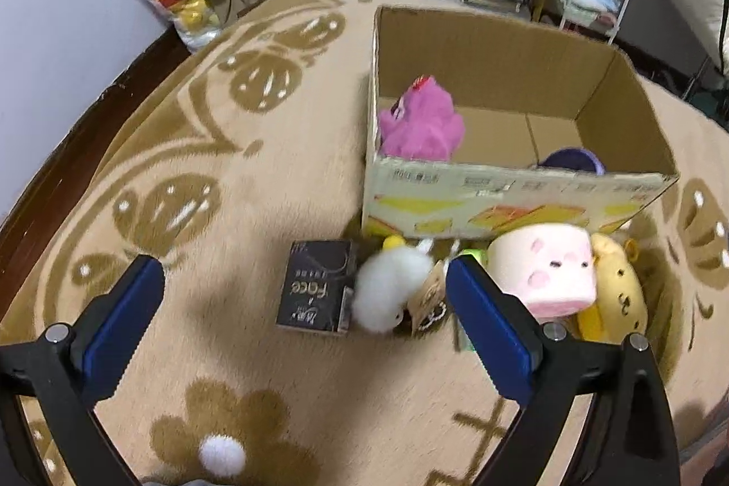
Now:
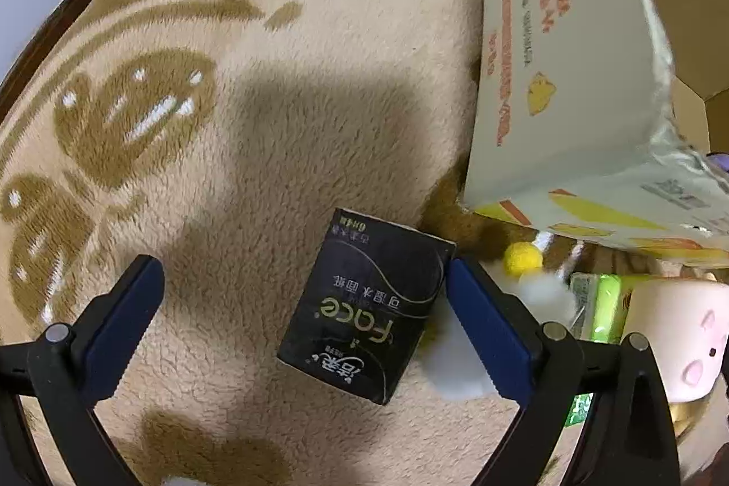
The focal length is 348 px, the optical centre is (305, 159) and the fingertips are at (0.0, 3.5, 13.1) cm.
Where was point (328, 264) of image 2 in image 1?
[292, 267]
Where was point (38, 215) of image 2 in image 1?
[105, 278]
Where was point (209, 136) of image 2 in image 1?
[219, 218]
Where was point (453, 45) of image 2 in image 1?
[350, 149]
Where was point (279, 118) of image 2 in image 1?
[257, 205]
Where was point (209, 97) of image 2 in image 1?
[217, 198]
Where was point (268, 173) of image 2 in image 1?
[254, 233]
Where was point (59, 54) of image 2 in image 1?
[106, 177]
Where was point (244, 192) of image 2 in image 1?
[243, 244]
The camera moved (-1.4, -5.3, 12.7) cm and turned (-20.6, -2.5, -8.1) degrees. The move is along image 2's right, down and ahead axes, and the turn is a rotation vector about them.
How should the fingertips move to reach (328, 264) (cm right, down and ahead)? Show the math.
In image 1: (292, 267)
Lens distortion: small
With the camera's turn undone = (292, 267) rotated by (20.6, 2.5, 8.1) degrees = (302, 137)
Shift in y = 137 − 264 = -127 px
Pixels from centre = 137 − 159 = -22 px
Depth = (focal length × move down − pixels from centre × move ahead) / shift = (348 × (-5.3) − (-22) × 12.7) / (-127) = (-1844.4 − (-279.4)) / (-127) = -1565 / (-127) = 12.3 cm
Right of the camera = (x − centre x) × depth / focal length = (328 − 305) × 12.3 / 348 = 0.8 cm
Down from the camera = (y − centre y) × depth / focal length = (264 − 159) × 12.3 / 348 = 3.7 cm
From the fingertips = (right, down, depth) − fingertips = (0.8, 3.7, 12.3) − (0.0, 3.5, 13.1) = (0.8, 0.2, -0.8) cm
If I closed now, would that point be between the fingertips? yes
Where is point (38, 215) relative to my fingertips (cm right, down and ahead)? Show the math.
In image 1: (105, 278)
Lens distortion: too large to triangulate
Depth ≈ 16.4 cm
Right of the camera ≈ -16.3 cm
Down from the camera ≈ 3.4 cm
From the fingertips = (right, down, depth) − fingertips = (-16.3, 3.4, 16.4) − (0.0, 3.5, 13.1) = (-16.3, -0.1, 3.3) cm
If I closed now, would that point be between the fingertips? no
